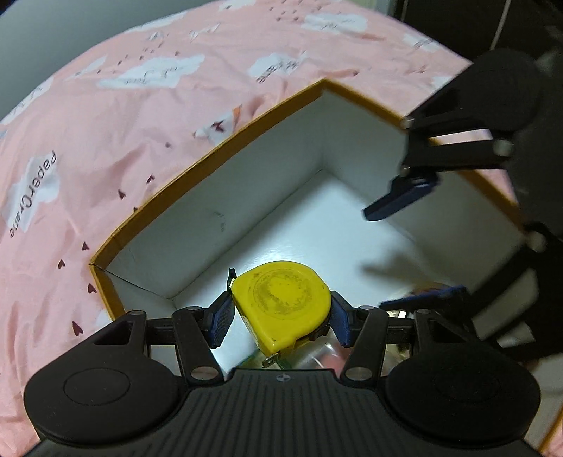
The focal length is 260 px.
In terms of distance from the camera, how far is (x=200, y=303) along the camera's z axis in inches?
8.59

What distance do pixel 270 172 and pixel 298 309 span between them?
0.393 ft

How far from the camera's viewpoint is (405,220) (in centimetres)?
22.7

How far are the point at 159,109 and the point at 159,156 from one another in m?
0.11

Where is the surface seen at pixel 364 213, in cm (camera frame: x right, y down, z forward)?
(5.3, -1.4, 16.5)

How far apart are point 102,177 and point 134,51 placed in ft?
1.64

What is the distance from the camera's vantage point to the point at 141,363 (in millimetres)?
56

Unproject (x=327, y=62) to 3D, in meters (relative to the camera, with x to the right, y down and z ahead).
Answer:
(0.088, -0.345, 0.439)

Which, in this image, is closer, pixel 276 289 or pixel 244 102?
pixel 276 289

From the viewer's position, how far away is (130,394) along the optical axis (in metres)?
0.04

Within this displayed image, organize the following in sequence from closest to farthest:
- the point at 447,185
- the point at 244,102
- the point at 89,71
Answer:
1. the point at 447,185
2. the point at 244,102
3. the point at 89,71

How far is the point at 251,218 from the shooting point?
232 mm

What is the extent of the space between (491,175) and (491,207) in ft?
0.42

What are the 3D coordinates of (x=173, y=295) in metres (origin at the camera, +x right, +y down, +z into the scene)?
(-0.097, 0.054, 0.215)

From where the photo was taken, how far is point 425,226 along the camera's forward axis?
20.9cm

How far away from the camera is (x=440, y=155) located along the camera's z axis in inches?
4.17

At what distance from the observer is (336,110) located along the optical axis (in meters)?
0.19

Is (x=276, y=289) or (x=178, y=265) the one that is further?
(x=178, y=265)

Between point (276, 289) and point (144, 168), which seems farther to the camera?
point (144, 168)

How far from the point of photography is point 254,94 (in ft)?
1.28

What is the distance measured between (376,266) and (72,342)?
0.29 metres

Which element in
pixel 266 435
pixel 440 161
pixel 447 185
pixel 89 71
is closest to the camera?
pixel 266 435

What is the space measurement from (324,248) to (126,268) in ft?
0.54
